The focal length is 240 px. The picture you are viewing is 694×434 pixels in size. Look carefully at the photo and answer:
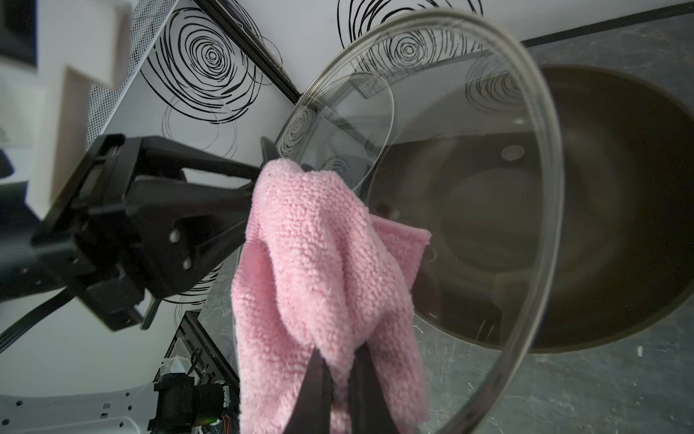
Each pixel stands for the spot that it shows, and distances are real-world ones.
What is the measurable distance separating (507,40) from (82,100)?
19.2 centimetres

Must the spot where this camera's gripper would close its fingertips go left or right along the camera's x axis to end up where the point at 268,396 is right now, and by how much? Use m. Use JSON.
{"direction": "left", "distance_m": 0.028}

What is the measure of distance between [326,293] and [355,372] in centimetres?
2.4

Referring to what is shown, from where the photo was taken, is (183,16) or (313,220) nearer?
(313,220)

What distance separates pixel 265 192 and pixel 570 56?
49.0 centimetres

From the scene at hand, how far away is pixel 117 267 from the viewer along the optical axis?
11.3cm

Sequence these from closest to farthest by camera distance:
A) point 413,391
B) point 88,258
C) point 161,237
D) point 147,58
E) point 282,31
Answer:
point 413,391 → point 88,258 → point 161,237 → point 147,58 → point 282,31

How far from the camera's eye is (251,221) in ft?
0.38

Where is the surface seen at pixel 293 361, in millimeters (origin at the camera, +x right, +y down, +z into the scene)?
(-17, 51, 91)

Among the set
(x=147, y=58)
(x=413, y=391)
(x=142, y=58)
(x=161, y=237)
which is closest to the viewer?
(x=413, y=391)

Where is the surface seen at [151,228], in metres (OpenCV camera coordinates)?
(-0.092, 0.006, 0.118)

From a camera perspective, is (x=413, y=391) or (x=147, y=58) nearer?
(x=413, y=391)

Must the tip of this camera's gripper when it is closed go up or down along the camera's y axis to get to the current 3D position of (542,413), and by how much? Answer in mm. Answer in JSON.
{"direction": "down", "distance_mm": 137}

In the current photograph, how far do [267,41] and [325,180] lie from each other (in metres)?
0.80

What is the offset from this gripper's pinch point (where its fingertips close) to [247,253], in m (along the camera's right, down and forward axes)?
(-0.044, -0.035, 0.016)

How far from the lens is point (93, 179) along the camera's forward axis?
122 millimetres

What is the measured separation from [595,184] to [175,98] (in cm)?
82.4

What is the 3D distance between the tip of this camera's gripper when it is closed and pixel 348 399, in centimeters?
2.2

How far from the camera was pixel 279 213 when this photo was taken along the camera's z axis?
95 mm

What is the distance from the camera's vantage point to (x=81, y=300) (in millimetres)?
110

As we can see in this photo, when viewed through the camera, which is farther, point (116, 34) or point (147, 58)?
point (147, 58)

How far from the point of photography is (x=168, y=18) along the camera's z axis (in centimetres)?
53.9

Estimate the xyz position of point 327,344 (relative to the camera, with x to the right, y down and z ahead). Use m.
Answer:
(-0.004, 0.037, 0.075)

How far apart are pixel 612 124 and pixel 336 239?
1.107 feet

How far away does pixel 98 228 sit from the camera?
4.33 inches

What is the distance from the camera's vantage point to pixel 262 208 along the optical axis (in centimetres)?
10.7

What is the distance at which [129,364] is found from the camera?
63.6cm
